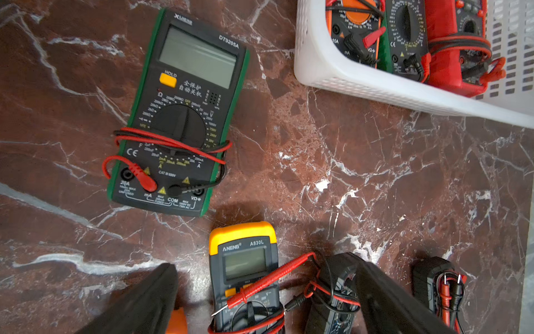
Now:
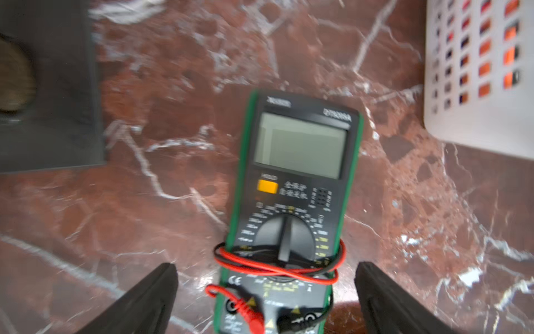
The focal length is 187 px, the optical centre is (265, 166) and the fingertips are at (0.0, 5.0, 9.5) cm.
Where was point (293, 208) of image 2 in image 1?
[189, 101]
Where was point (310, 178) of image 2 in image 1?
[205, 82]
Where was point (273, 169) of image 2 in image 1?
[174, 68]
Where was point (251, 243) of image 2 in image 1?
[150, 123]
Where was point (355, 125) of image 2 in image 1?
[241, 52]
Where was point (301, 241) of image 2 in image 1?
[194, 128]
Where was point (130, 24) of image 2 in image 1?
out of view
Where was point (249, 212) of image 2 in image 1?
[150, 98]
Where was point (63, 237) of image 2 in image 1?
out of view
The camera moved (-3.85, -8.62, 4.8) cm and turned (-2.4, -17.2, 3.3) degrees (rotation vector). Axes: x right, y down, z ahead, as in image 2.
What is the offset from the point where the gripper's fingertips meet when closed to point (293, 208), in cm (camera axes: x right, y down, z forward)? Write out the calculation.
Same point in image 1: (189, 101)
Lens distortion: small, but non-square pixels can throw off triangulation
Depth by eye ≈ 13.1 cm
Right of the camera ≈ 1.9 cm
Down from the camera ≈ 2.7 cm
From the fingertips = (right, down, depth) − fingertips = (1.9, 2.7, 13.1) − (0.0, 5.0, 9.5) = (1.9, -2.3, 3.6) cm
Between the fingers? no
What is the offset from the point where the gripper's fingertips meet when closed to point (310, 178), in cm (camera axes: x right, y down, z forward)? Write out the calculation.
Same point in image 1: (205, 82)
Lens distortion: small, but non-square pixels can throw off triangulation
Depth by eye ≈ 13.2 cm
Right of the camera = (x − centre x) × depth ÷ focal length = (310 − 265) × 13.2 ÷ 187 = 3.2 cm
Down from the camera = (y − centre y) × depth ÷ focal length = (178 − 166) × 13.2 ÷ 187 = 0.8 cm
From the fingertips = (right, down, depth) − fingertips = (3.2, 0.8, 13.2) − (0.0, 5.0, 9.5) = (3.2, -4.2, 3.7) cm
Between the fingers? no
